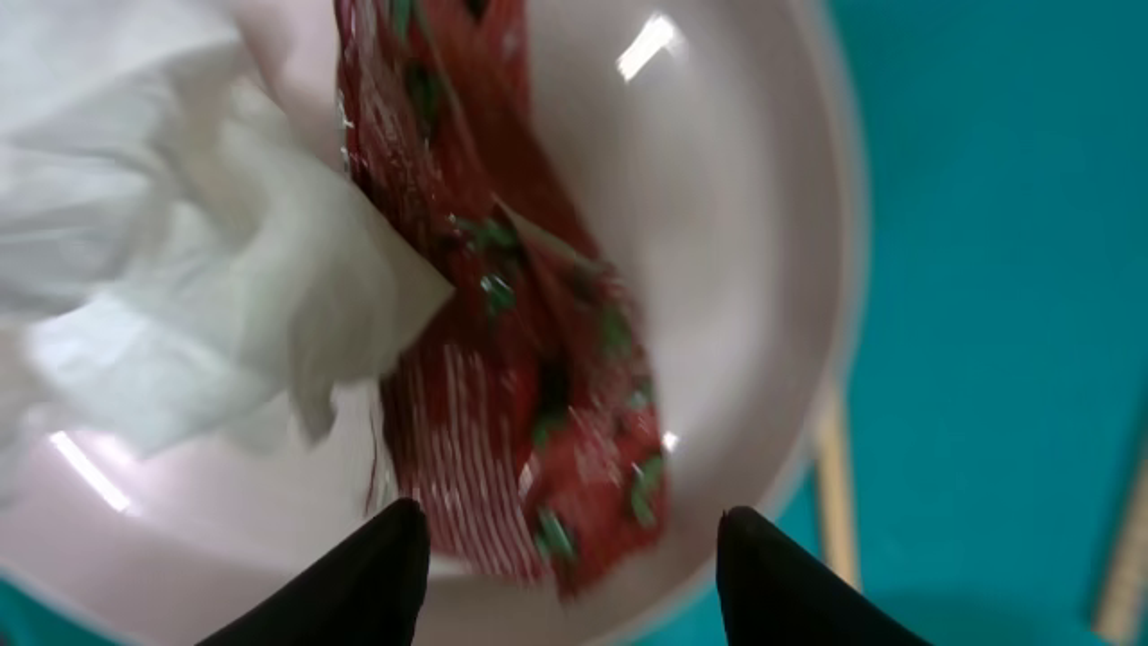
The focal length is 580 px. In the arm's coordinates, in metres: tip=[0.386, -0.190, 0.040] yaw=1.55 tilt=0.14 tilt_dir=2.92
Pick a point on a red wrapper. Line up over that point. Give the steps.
Red wrapper: at (524, 442)
Where the gripper would land: (569, 445)
Gap right in the picture: about -0.009 m
Gap up in the picture: about 0.001 m
Picture right, in the arm's axes = (cos(yaw), sin(yaw)) = (cos(1.55), sin(1.55)) = (0.021, 1.000)
Picture up, in the arm's axes = (-sin(yaw), cos(yaw)) = (-1.000, 0.021)
Move = gap right * picture right + gap up * picture up = -0.009 * (0.021, 1.000) + 0.001 * (-1.000, 0.021) = (-0.001, -0.009) m
Target = tip + move = (0.386, -0.190) + (-0.001, -0.009) = (0.385, -0.199) m
Length of the move = sqrt((-0.001)^2 + (-0.009)^2) = 0.009 m
Already lined up (within 0.02 m)? 0.009 < 0.02, so yes
